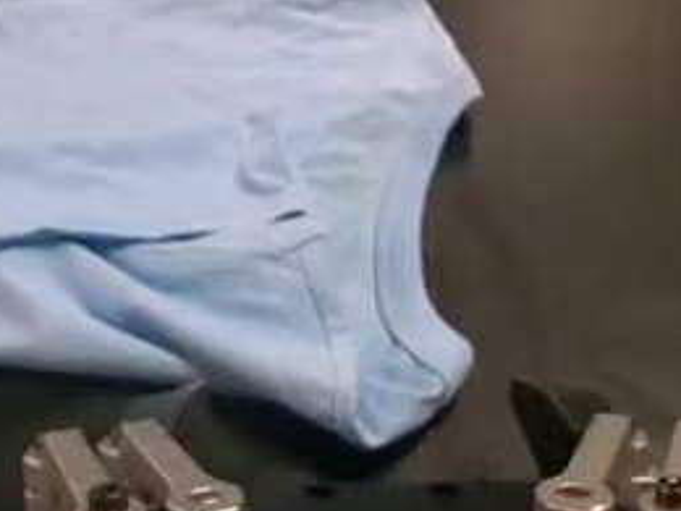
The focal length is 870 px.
1. How far is the spot at (661, 121) from me, looking through this camera?
[A] 37.4 cm [B] 57.8 cm [C] 24.2 cm [D] 15.7 cm
A
2. Kindly provide the distance between the spot at (661, 121) and the spot at (260, 271).
[A] 20.4 cm [B] 10.8 cm [C] 38.3 cm
A
3. Judging from the image, how far is the spot at (255, 336) from the spot at (297, 268)?
[A] 4.1 cm [B] 2.8 cm
B
4. Can you tell how far the spot at (260, 271) is from the camera?
[A] 40.3 cm [B] 27.2 cm
B
5. Which of these is closer to the viewer: the spot at (561, 182) or the spot at (354, 328)?
[A] the spot at (354, 328) [B] the spot at (561, 182)
A
6. What depth would a depth sensor at the camera report for the spot at (307, 362)?
[A] 51.8 cm [B] 25.2 cm
B
